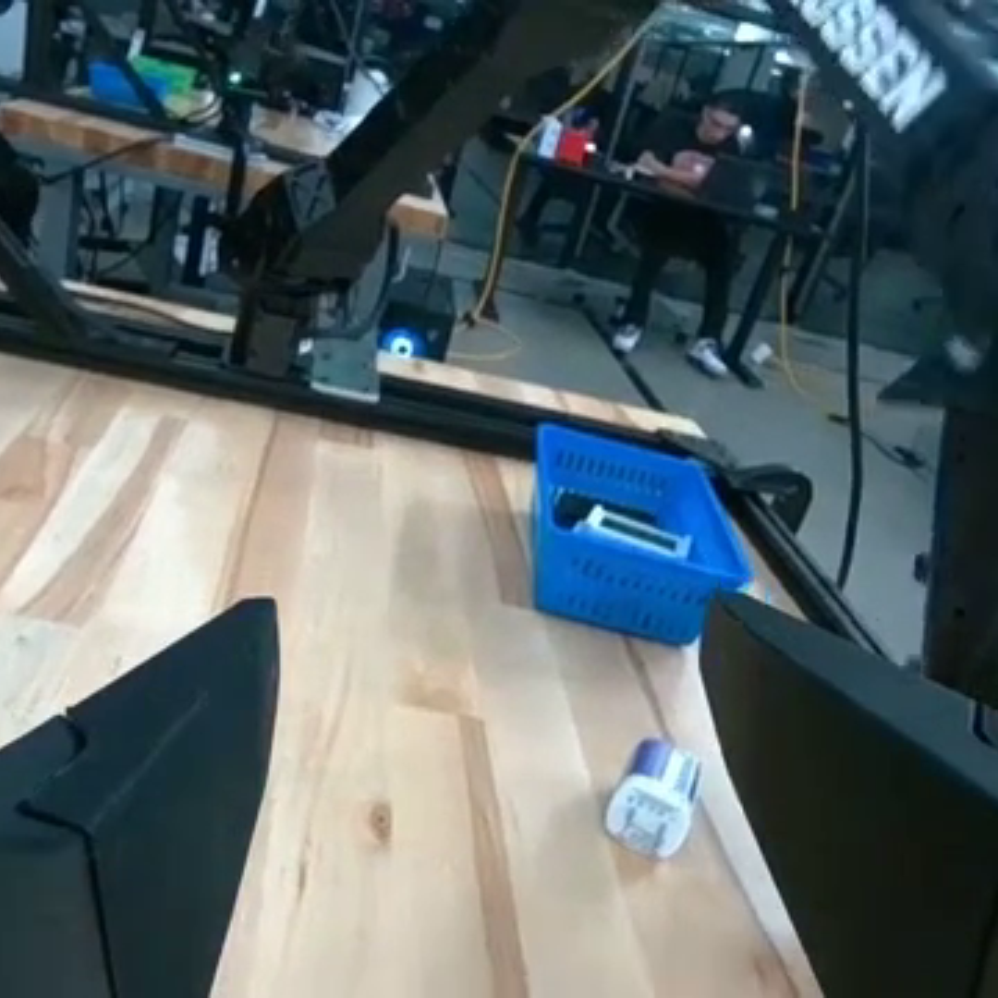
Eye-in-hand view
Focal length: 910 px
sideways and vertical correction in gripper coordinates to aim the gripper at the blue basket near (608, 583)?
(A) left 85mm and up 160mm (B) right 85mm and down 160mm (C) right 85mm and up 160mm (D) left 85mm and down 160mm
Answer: B
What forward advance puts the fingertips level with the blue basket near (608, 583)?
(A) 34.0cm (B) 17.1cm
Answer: A
